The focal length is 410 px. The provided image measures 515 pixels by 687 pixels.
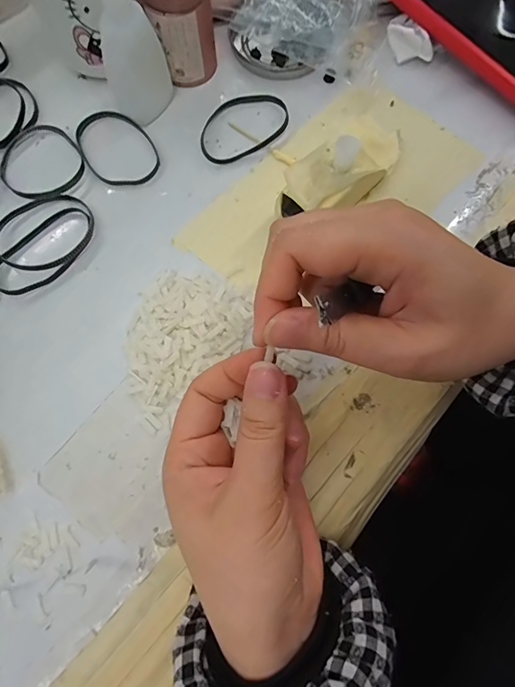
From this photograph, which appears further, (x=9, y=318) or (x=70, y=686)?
(x=9, y=318)

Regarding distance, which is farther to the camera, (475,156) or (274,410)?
(475,156)

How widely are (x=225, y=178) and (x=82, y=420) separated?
18.6cm

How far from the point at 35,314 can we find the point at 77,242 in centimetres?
5.3

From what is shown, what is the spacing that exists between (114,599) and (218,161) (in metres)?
0.28

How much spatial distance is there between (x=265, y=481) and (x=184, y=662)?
8.6cm

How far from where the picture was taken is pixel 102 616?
0.21m

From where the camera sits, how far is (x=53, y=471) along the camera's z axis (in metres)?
0.23

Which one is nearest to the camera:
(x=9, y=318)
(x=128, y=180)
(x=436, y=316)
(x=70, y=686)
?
(x=436, y=316)

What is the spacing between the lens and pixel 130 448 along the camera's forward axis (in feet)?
0.78

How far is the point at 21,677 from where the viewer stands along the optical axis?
8.15 inches

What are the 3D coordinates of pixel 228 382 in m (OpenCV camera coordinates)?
(-0.013, 0.018, 0.189)

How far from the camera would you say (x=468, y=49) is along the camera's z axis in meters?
0.29

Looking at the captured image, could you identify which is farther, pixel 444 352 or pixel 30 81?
pixel 30 81

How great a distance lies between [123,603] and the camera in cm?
21.6

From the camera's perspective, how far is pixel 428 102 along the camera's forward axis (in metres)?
0.32

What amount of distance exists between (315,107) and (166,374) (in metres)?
0.22

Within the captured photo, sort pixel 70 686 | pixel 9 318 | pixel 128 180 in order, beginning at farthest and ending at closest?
1. pixel 128 180
2. pixel 9 318
3. pixel 70 686

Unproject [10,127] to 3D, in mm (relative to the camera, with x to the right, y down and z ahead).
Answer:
(-177, -155, 292)

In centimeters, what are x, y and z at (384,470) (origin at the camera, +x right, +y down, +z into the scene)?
(7.3, 7.3, 23.4)

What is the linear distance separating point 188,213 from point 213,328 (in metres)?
0.09

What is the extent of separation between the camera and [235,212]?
0.28 metres

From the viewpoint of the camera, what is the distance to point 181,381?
241 millimetres
